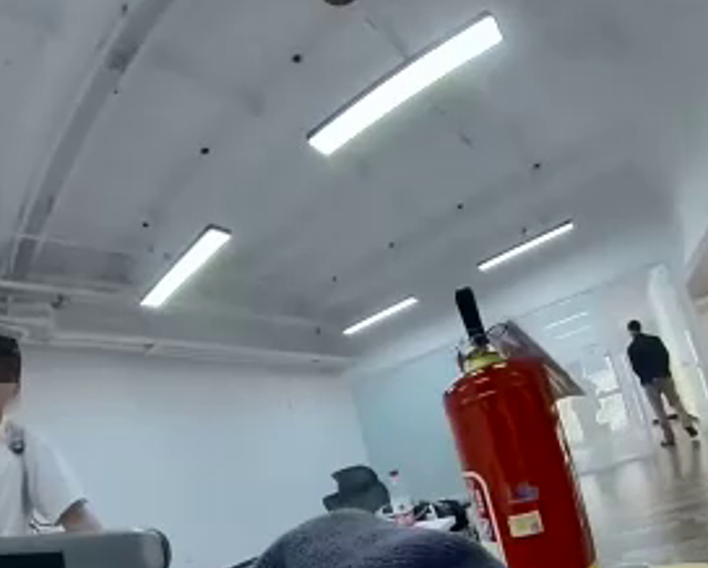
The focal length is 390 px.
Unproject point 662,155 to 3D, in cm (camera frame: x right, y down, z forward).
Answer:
(317.4, -151.7, 363.2)

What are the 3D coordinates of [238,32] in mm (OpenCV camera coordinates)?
(-732, -1689, 2480)

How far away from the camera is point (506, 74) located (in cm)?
337.4

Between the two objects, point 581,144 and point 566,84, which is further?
point 581,144

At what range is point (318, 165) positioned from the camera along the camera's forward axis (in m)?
3.871

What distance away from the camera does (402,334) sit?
6.331m

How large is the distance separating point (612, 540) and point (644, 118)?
13.246ft

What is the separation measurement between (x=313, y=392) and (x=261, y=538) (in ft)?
8.218

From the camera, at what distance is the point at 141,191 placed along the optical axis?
11.063 feet

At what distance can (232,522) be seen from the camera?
404.5 centimetres

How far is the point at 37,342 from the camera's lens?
3.323m

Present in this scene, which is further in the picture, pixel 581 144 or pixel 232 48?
pixel 581 144

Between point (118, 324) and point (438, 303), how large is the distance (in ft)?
14.748

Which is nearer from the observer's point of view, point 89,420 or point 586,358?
point 89,420

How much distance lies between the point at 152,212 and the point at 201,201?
484 mm

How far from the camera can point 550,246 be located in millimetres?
5508

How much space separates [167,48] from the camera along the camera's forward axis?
93.85 inches

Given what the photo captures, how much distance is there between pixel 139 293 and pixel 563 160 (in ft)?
17.178

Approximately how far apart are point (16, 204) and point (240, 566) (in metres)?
4.423

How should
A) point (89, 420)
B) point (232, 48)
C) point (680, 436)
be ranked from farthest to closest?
point (680, 436) > point (89, 420) > point (232, 48)

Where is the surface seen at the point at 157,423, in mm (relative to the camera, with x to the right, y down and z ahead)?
(-2302, 1525, 4062)

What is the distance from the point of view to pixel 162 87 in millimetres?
2622

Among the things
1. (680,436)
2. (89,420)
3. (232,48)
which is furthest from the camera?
(680,436)
